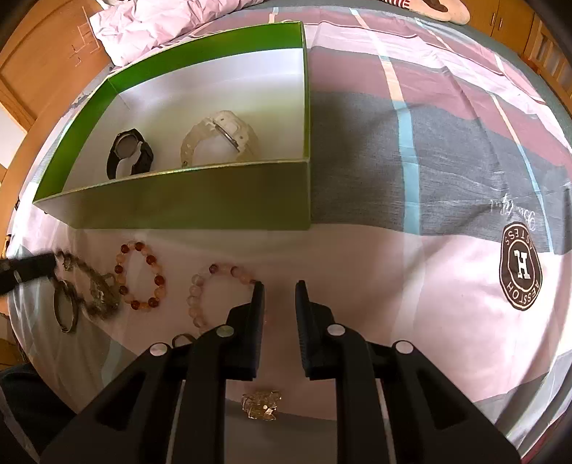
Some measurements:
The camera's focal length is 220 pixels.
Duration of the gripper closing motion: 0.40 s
**Question:** What's the depth of the gold brooch near [260, 405] in this frame? Tell me briefly.
**Answer:** About 101 mm from the camera.

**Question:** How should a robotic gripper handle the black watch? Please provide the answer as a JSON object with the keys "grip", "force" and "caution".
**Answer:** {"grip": "grasp the strap from above", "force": "gentle", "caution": "avoid pressing on the face or striking the container walls"}

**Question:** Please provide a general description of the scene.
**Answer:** An open green box with a white interior rests on a bed covered in pink and grey striped fabric, and it holds two wristwatches. Several pieces of jewellery, including beaded bracelets and a small gold-coloured ornament, lie on the fabric in front of it. The black fingers of a gripper extend into view from the lower edge.

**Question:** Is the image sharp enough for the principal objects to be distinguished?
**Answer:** Yes, the principal objects are reasonably sharp and clearly distinguishable.

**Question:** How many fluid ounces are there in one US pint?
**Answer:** 16 US fluid ounces

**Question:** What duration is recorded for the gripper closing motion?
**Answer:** 0.40 s

